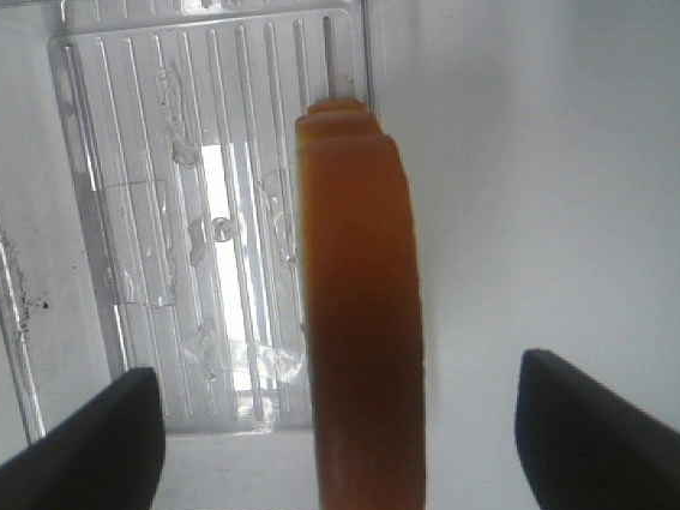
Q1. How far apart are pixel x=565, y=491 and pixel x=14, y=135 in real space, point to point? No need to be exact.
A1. Approximately 234 millimetres.

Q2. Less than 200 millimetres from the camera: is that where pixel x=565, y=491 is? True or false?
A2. true

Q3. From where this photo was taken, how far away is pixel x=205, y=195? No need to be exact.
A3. 239 millimetres or so.

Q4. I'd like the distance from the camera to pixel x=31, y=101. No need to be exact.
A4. It's about 235 millimetres away.

